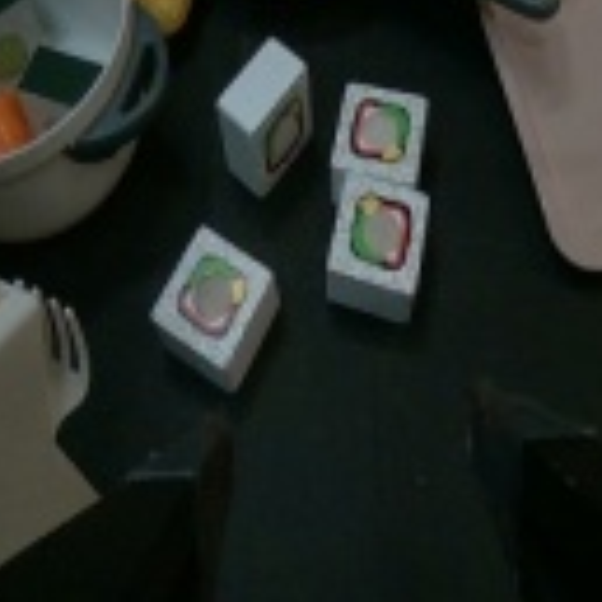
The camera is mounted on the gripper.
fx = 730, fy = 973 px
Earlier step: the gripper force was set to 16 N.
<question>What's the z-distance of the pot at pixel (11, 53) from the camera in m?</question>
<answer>0.342 metres</answer>
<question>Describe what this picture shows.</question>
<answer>A gripper is above a dark surface with four white blocks bearing colourful pictures, a pale pot with toy-like items inside, a fork and a pinkish board.</answer>
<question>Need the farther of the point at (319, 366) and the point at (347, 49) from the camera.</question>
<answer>The point at (347, 49)</answer>
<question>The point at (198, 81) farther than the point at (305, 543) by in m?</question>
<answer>0.081 metres</answer>
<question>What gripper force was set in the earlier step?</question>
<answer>16 N</answer>
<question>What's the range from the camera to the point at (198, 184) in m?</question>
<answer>0.356 metres</answer>
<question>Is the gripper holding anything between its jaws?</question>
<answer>No, it's empty.</answer>
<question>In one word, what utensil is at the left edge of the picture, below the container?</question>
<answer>Fork</answer>
